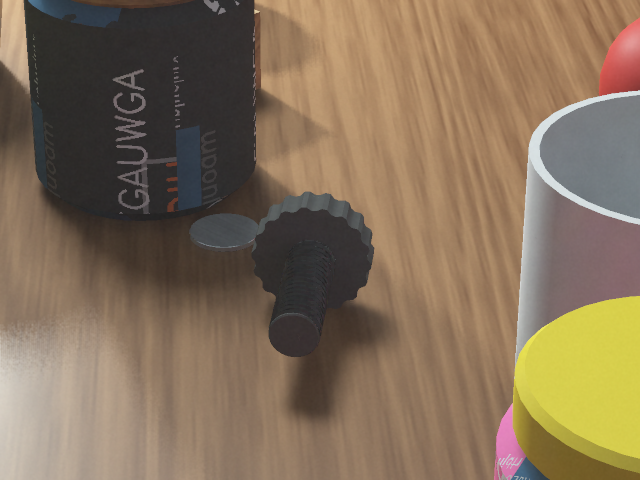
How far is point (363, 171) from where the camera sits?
0.73 m

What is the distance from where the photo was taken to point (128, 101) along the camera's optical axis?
670 mm

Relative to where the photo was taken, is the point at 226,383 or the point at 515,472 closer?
the point at 515,472

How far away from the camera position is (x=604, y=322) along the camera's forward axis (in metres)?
0.44

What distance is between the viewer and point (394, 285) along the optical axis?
2.170 ft

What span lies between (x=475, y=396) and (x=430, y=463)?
0.124 ft

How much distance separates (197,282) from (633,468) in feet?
0.94

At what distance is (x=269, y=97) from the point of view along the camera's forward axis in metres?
0.79

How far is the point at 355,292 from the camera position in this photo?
0.64 metres

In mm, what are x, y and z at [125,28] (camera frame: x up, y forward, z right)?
(69, 657, -64)

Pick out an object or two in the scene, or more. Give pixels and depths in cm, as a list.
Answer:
- coin [224,232]: 68.8 cm

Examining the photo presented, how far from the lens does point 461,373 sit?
615mm

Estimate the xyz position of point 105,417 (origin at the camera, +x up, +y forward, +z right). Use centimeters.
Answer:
(-5.3, 59.3, -6.3)

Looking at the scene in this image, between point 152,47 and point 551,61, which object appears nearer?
point 152,47

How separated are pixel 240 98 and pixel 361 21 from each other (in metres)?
0.17

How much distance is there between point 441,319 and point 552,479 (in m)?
0.23

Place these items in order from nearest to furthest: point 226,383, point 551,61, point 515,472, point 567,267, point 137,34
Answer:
point 515,472 → point 567,267 → point 226,383 → point 137,34 → point 551,61

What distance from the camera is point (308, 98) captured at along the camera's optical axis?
78.7 cm
